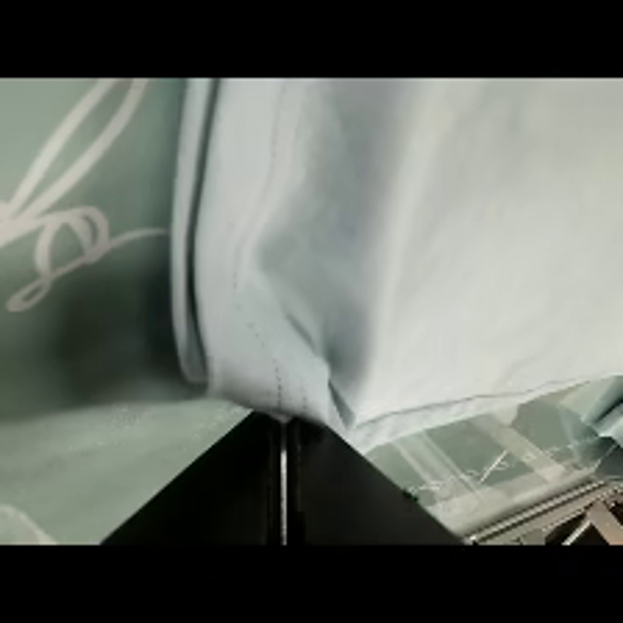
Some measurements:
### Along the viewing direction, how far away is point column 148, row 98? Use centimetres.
9.0 cm

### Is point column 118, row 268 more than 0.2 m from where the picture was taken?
Nope

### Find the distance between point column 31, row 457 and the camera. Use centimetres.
12.7 cm

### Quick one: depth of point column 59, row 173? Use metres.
0.091 m

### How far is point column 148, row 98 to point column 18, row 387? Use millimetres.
54 mm

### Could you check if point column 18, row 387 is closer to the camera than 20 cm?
Yep

